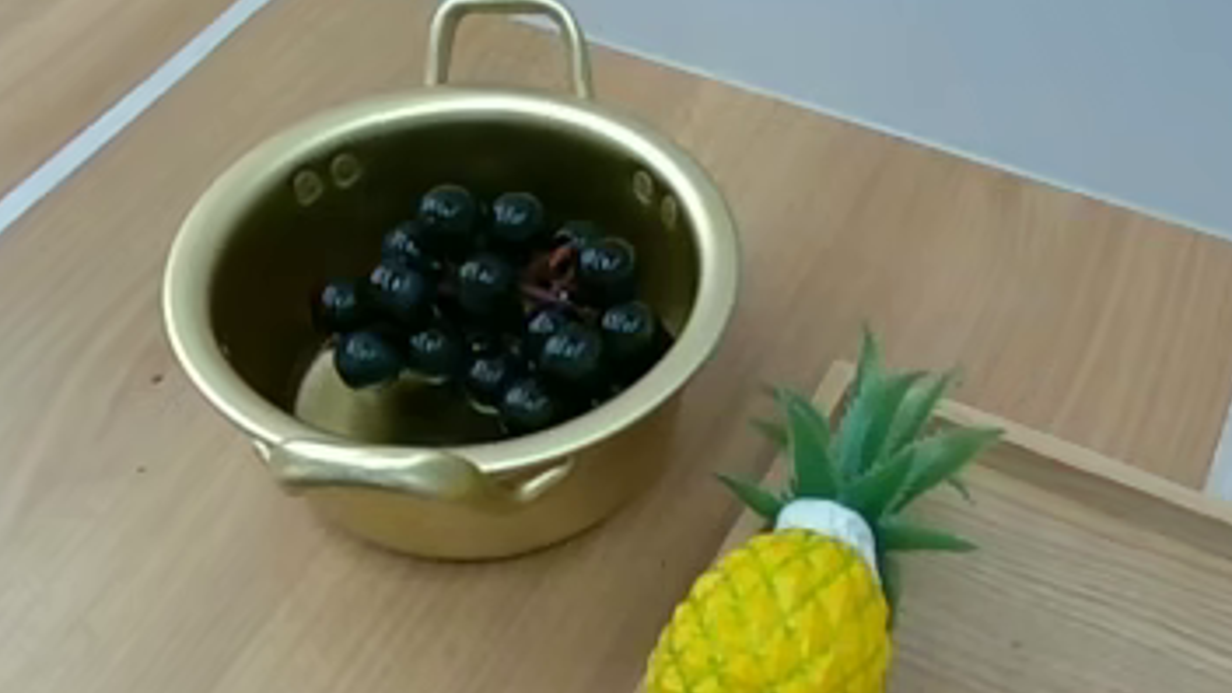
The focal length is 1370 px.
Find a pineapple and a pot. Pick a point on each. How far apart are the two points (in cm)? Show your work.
Pineapple: at (768, 670), depth ≈ 32.6 cm
Pot: at (404, 467), depth ≈ 32.5 cm
Gap in the image plane ≈ 9.9 cm
Depth gap = 32.6 − 32.5 = 0.1 cm
Distance = √(gap in the image plane² + depth gap²) = √(9.9² + 0.1²) = 9.9 cm
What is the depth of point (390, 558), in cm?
42.2
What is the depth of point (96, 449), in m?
0.45
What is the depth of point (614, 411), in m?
0.37
